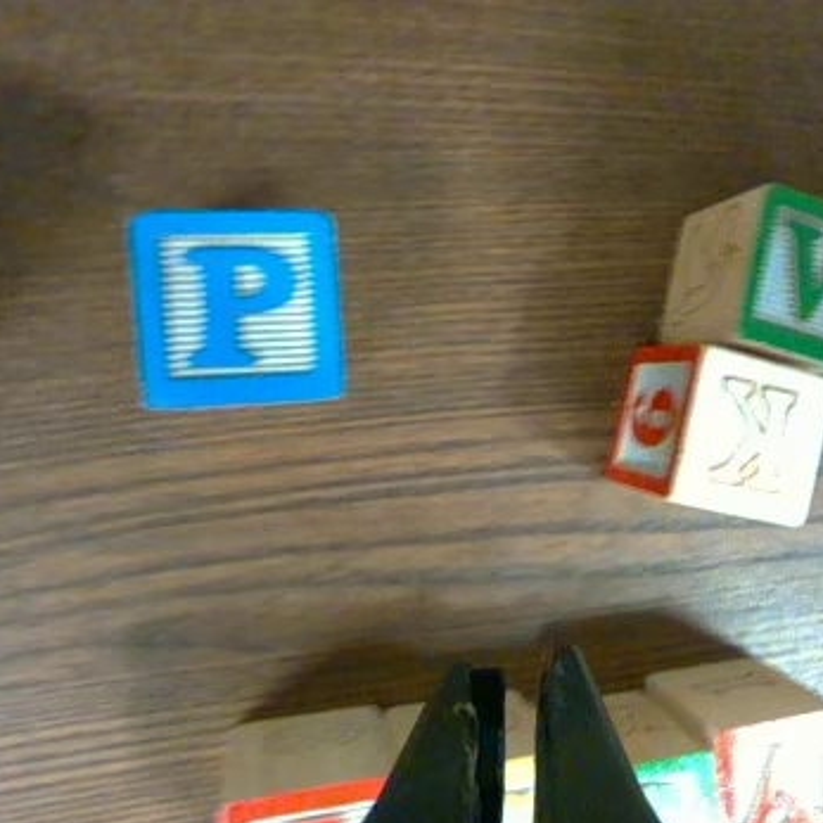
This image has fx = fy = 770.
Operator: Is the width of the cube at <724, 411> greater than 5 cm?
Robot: no
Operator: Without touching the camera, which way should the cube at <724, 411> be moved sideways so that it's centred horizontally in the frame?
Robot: left
